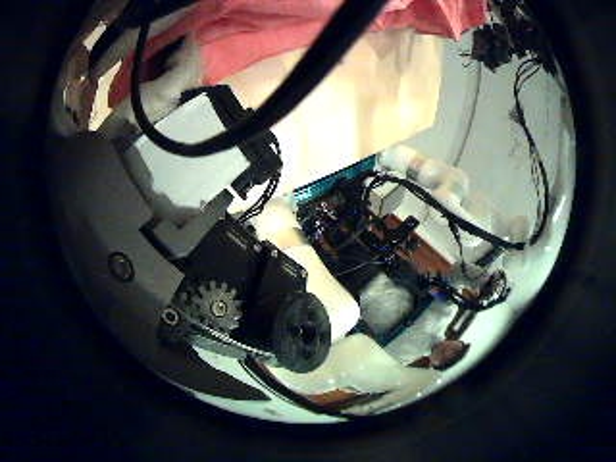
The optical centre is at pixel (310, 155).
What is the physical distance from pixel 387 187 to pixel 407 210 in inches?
22.41

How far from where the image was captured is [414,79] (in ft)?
1.208

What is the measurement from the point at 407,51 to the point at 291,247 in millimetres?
553

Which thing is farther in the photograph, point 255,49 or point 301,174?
point 301,174

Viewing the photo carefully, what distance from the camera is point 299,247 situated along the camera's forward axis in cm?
22.9

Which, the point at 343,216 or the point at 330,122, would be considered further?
the point at 343,216

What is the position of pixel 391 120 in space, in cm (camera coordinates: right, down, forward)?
(23.9, -10.5, 38.8)

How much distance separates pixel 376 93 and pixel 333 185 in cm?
30.2

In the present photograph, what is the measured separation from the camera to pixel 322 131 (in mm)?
291

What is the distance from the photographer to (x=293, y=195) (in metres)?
0.389

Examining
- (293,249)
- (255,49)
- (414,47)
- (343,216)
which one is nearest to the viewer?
(255,49)

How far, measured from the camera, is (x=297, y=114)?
0.249 meters

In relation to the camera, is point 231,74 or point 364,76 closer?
point 231,74

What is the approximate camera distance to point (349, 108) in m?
0.297

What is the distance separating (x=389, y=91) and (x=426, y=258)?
1.602m

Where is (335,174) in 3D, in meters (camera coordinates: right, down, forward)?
(0.079, 0.057, 0.444)

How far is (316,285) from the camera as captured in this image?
16.8 cm

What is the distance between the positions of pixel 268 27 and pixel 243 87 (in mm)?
92

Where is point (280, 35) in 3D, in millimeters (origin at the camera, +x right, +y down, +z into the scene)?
(-42, -168, 164)

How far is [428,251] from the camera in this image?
1.002m

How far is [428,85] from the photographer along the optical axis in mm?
423

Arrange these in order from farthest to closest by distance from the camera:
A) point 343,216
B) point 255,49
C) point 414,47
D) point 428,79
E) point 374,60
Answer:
point 343,216 > point 428,79 > point 414,47 > point 374,60 > point 255,49

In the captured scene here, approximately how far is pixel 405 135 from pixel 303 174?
40.6 cm
